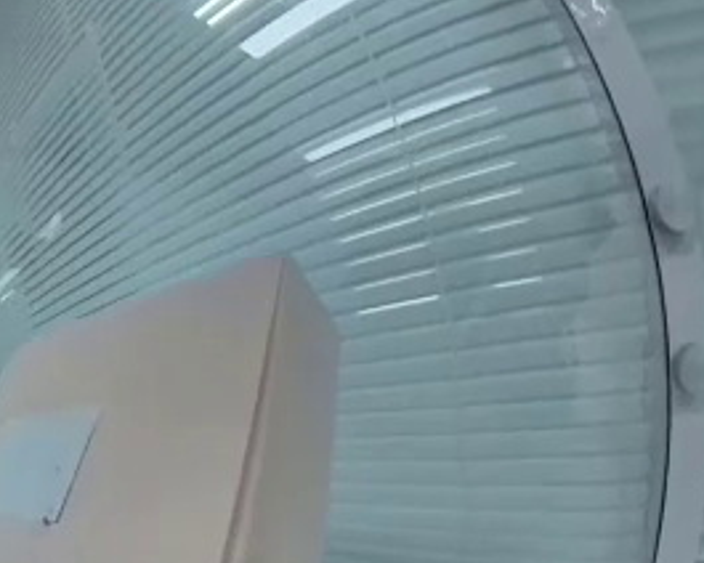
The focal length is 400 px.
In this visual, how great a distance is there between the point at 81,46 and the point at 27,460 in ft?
2.132

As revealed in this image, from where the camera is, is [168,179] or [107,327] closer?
[107,327]

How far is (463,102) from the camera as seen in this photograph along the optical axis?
13.34 inches

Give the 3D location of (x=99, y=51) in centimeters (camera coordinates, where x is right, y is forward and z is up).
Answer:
(-31.5, 48.4, 35.3)

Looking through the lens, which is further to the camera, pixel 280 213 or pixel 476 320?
pixel 280 213

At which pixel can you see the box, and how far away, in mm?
[134, 476], 91 mm

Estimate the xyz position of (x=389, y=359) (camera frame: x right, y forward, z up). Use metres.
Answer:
(0.033, 0.361, -0.066)

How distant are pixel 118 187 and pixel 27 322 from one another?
0.353 metres

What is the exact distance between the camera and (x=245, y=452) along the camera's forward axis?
9.6 cm

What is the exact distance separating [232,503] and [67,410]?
72 mm

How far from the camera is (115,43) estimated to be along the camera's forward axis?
472mm

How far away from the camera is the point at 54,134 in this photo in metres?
0.526

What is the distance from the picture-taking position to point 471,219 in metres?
0.339

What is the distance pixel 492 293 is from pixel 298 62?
264 mm

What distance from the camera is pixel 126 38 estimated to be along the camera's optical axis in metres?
0.464

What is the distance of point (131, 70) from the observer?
463 millimetres

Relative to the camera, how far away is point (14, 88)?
1.877 feet

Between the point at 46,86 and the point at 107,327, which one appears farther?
the point at 46,86
